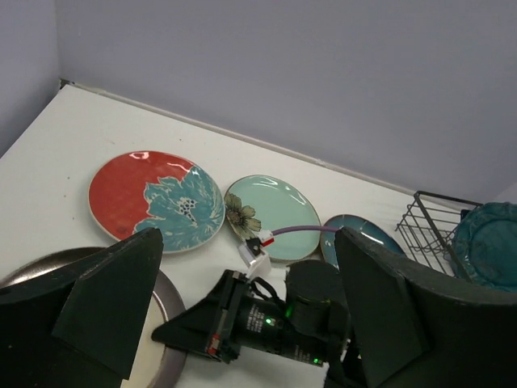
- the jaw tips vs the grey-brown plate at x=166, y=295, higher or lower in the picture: higher
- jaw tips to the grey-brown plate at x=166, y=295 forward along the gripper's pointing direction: 8 cm
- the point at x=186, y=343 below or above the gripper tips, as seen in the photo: below
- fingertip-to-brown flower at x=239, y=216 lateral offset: 3 cm left
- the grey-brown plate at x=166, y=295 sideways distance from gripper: 12 cm left
